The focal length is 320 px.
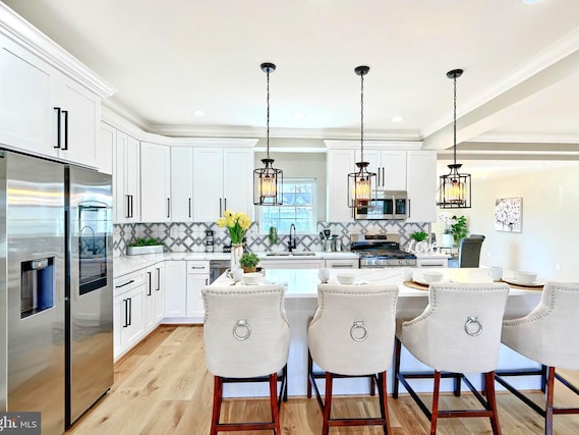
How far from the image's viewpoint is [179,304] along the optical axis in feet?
14.0

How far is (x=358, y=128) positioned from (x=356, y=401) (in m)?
3.46

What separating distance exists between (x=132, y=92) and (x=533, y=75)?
3705 mm

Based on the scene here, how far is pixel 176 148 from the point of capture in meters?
4.55

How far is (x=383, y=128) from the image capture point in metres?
4.66

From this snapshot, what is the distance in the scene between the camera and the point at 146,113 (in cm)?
407

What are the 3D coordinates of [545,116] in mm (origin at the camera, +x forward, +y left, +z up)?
(3981, -3198, 1256)

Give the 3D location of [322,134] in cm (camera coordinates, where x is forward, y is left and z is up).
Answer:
(474, -48, 121)

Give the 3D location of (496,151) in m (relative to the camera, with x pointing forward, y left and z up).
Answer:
(4.91, -3.17, 1.01)

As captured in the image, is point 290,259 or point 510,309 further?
point 290,259

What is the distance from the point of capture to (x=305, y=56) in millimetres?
2574

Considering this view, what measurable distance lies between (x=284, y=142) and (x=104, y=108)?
7.45ft

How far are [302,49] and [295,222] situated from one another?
120 inches

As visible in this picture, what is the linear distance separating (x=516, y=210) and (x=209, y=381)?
27.9ft

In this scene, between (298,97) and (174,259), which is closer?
(298,97)

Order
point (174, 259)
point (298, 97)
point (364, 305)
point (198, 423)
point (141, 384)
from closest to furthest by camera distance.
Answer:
point (364, 305)
point (198, 423)
point (141, 384)
point (298, 97)
point (174, 259)

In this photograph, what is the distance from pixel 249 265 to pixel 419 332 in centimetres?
136

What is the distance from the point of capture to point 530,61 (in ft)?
8.44

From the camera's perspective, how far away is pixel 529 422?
223 centimetres

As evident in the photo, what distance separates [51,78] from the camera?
6.68 ft

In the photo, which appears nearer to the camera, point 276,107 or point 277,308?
point 277,308

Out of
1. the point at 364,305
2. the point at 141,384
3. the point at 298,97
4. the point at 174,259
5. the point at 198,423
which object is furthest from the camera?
the point at 174,259

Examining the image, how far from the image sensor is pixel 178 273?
4258 mm
